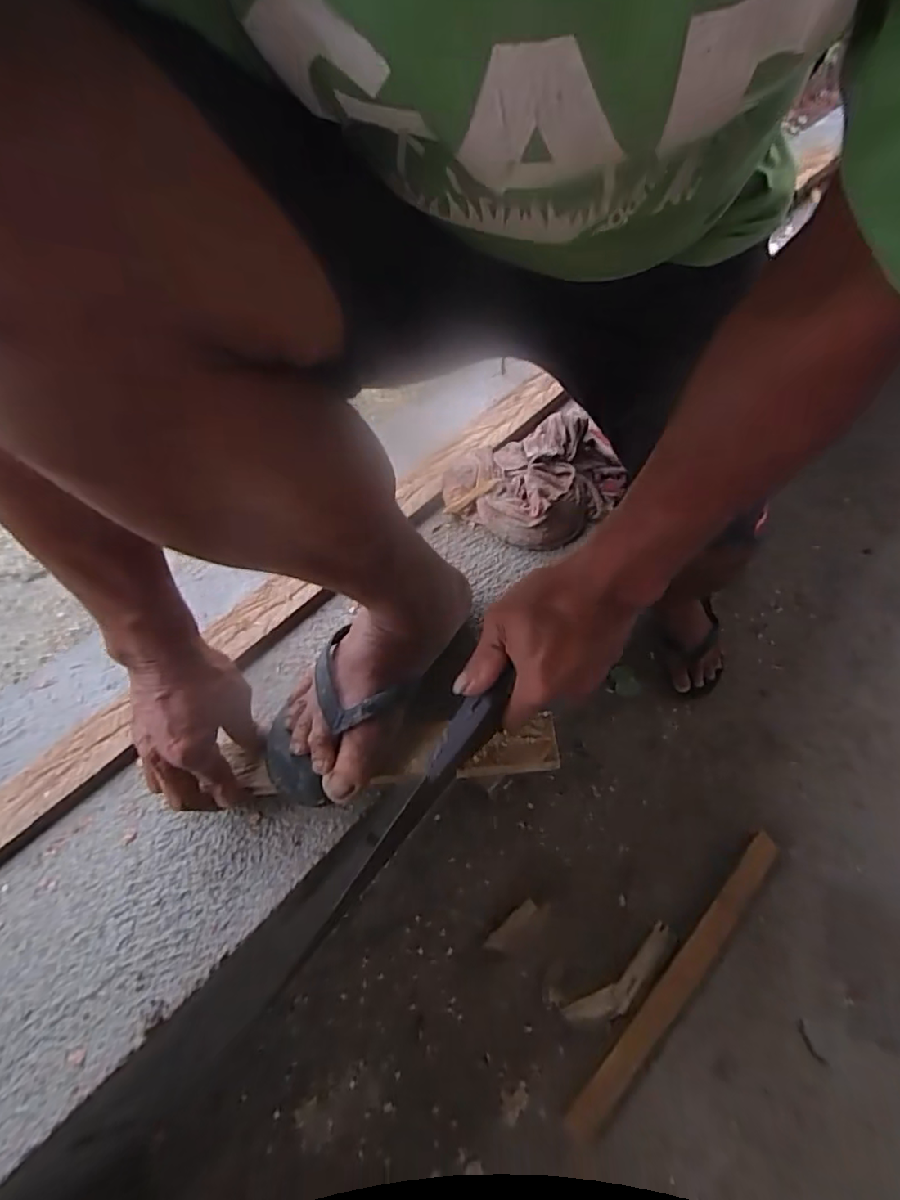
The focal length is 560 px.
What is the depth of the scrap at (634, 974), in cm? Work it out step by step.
Opposite edges: (567, 1022), (670, 929)
Real span ≈ 18.6 cm
Span in pixels = √((670 - 567)² + (1022 - 929)²) = 139 px
Distance from the camera = focal length · real span / span in pixels = 560 · 18.6 / 139 = 74.9 cm
